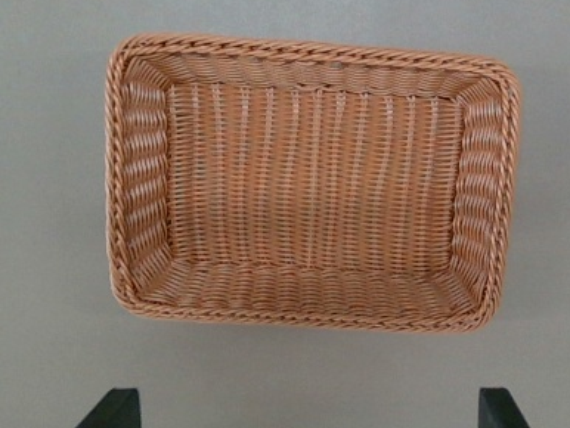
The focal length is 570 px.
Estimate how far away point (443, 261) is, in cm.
55.6
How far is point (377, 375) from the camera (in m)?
0.572
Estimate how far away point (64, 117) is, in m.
0.522
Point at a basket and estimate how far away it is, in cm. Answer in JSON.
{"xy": [307, 185], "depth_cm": 54.1}
